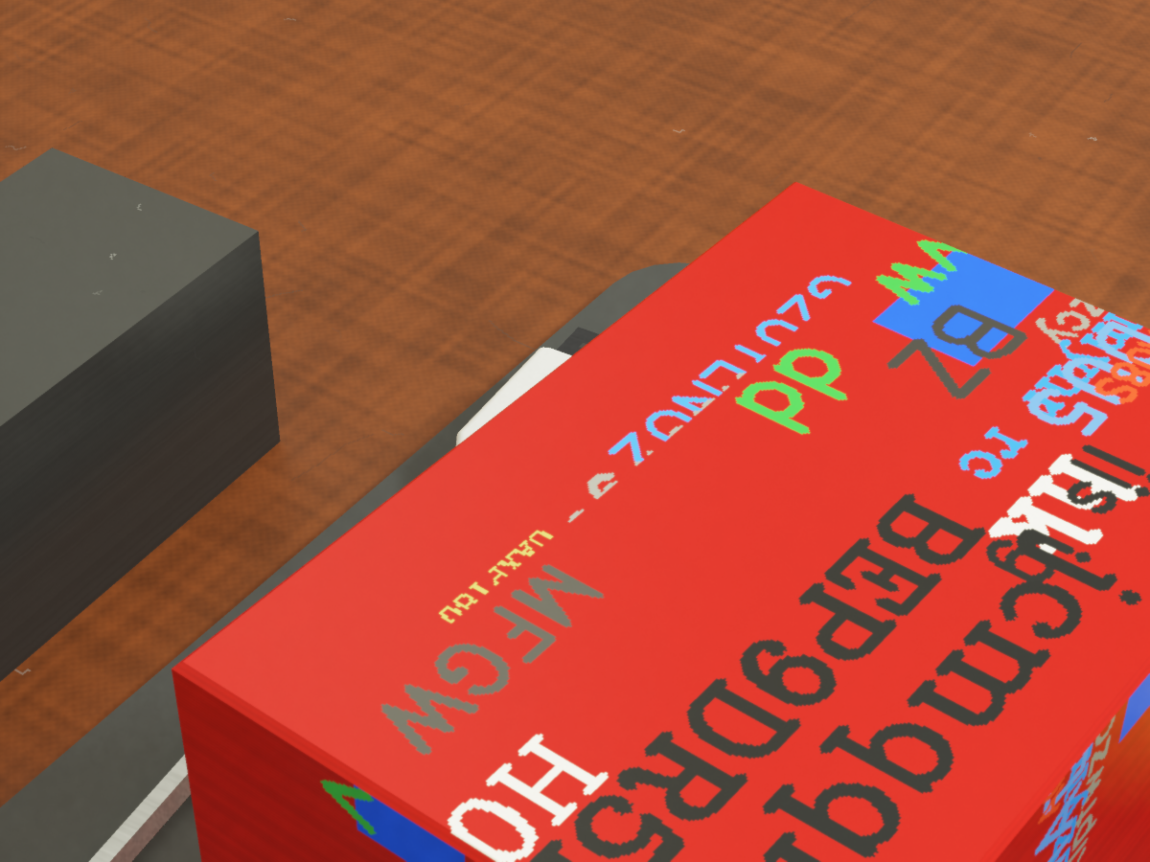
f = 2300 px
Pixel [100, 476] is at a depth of 33.4cm.
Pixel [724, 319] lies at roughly 25.0cm from the camera.
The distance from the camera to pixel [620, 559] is 22.1cm.
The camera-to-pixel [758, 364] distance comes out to 24.4cm.
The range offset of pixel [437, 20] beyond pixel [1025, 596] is 25.9cm.
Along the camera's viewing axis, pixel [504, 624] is 21.4cm out.
